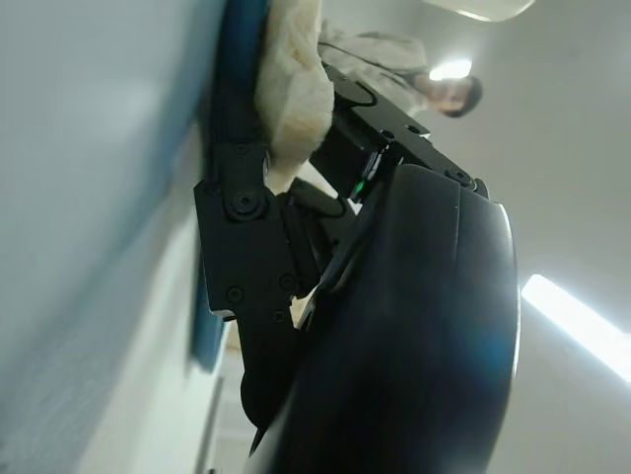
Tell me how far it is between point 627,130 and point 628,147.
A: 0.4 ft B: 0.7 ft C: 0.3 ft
C
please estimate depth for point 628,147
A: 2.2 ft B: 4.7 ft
B
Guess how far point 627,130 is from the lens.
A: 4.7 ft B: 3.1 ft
A
